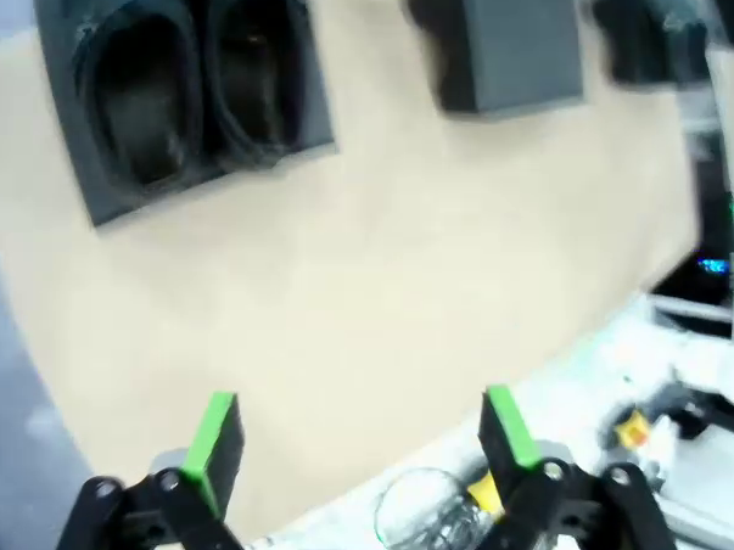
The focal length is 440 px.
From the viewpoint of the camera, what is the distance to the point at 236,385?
15.95 inches

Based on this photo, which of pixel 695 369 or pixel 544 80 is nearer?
pixel 544 80

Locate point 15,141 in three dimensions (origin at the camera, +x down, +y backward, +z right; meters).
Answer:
(-0.117, -0.285, -0.307)

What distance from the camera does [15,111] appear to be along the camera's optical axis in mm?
280

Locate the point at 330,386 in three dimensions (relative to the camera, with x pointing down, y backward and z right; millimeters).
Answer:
(117, -453, -38)

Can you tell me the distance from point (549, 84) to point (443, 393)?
0.40 metres

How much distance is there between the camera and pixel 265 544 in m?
0.57

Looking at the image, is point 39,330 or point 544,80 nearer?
point 39,330

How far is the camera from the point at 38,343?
31.2cm

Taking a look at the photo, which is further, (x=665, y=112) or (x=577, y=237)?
(x=665, y=112)

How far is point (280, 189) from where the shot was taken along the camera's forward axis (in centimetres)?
40.7

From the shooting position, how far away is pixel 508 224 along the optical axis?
1.792ft

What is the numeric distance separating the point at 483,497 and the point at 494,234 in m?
0.47

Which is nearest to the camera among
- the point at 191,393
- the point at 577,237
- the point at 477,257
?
the point at 191,393

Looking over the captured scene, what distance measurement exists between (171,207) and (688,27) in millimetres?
780

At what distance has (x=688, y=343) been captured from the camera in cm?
75.3

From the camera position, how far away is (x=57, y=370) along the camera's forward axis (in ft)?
1.06

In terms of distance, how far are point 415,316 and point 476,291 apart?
0.09 meters

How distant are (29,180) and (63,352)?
6.09 inches

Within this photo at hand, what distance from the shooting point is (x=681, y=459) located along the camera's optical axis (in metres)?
2.43

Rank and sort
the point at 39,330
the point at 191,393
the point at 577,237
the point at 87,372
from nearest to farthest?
the point at 39,330 → the point at 87,372 → the point at 191,393 → the point at 577,237

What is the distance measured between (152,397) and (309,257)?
0.667 feet

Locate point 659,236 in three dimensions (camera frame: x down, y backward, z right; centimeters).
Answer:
(-7.9, -75.9, 59.3)
